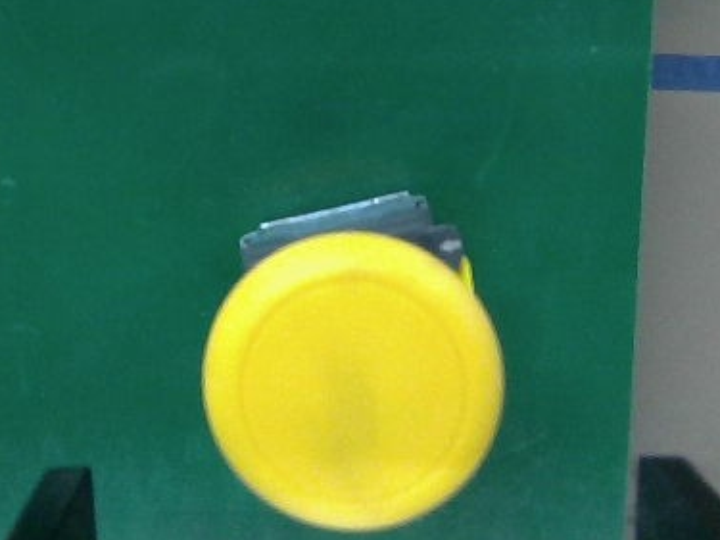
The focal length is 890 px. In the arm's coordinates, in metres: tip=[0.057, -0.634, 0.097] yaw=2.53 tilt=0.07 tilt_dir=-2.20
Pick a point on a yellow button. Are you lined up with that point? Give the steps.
Yellow button: at (356, 362)
Spot straight below the gripper: (359, 481)
Offset right in the picture ~ -0.001 m
Offset up in the picture ~ 0.026 m
Picture right, in the arm's axes = (cos(yaw), sin(yaw)) = (cos(2.53), sin(2.53)) = (-0.819, 0.574)
Picture up, in the arm's axes = (-sin(yaw), cos(yaw)) = (-0.574, -0.819)
Move = offset right * picture right + offset up * picture up = -0.001 * (-0.819, 0.574) + 0.026 * (-0.574, -0.819) = (-0.014, -0.022) m
Target = tip + move = (0.057, -0.634) + (-0.014, -0.022) = (0.043, -0.656) m
Length of the move = sqrt((-0.014)**2 + (-0.022)**2) = 0.026 m
Lined up (within 0.02 m)? 0.026 >= 0.02, so no
